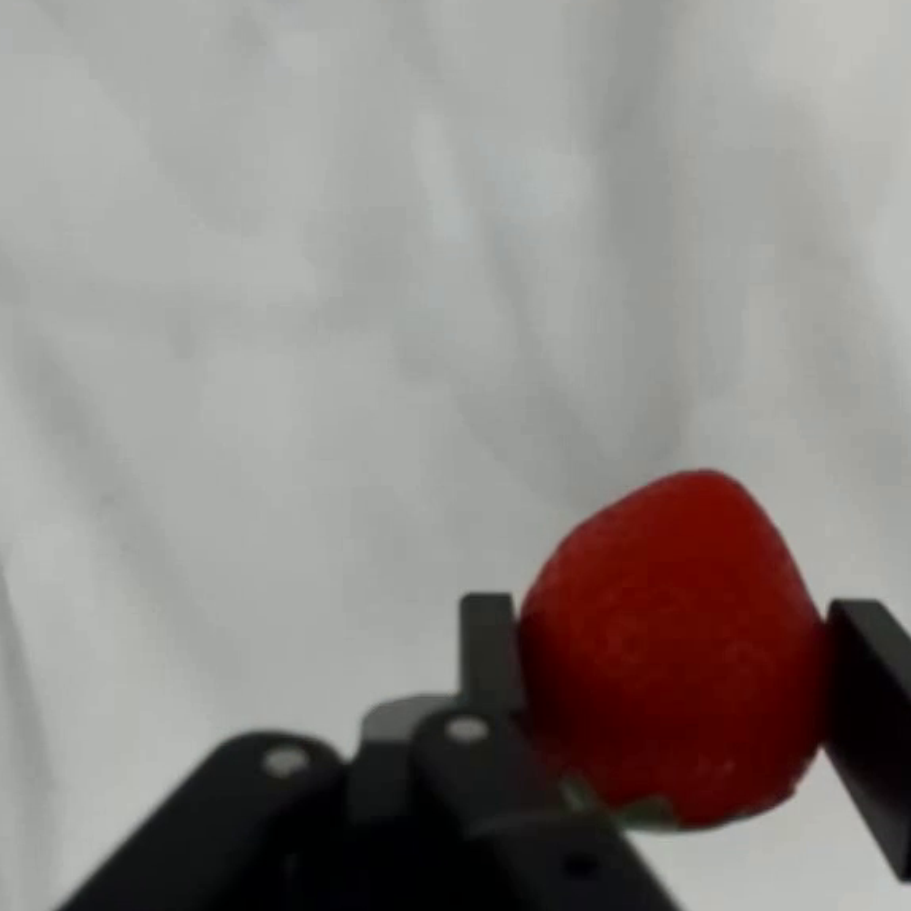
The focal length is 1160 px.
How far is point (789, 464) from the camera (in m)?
0.214
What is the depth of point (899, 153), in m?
0.192
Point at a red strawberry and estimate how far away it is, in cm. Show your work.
Pixel: (676, 643)
Endpoints: (570, 534), (742, 820)
Apparent size = sqrt((742 - 570)^2 + (820 - 534)^2) = 334 px
Real size ≈ 4.6 cm
Distance from the camera = focal length * real size / apparent size = 1160 * 4.6 / 334 = 16.0 cm
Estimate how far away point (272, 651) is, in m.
0.233
